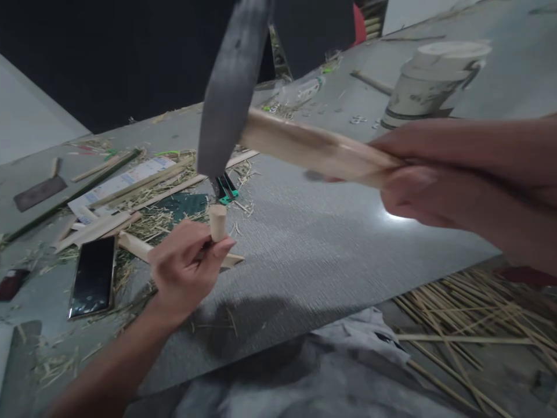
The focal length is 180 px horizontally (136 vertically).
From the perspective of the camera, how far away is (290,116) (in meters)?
0.54

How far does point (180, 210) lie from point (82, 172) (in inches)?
15.91

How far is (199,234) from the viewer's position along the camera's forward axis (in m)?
0.16

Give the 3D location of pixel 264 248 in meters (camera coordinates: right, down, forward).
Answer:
(-0.025, 0.088, 0.308)

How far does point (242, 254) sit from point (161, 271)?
16.4 centimetres

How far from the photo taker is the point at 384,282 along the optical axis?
281mm

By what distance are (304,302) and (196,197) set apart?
1.050ft

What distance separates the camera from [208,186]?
15.58 inches

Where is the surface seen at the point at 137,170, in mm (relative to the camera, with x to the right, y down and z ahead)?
(-374, -135, 431)

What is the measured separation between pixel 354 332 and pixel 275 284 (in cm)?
20.7

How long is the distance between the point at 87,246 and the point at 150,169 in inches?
10.62

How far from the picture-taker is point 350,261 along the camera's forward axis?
297mm

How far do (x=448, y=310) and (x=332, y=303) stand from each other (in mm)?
1070

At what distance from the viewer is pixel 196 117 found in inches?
22.62

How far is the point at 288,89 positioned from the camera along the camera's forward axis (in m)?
0.54

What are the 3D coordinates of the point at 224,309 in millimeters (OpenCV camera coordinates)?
(-79, 194, 256)

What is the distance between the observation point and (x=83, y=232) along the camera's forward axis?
1.076 feet

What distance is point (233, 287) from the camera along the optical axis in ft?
0.90
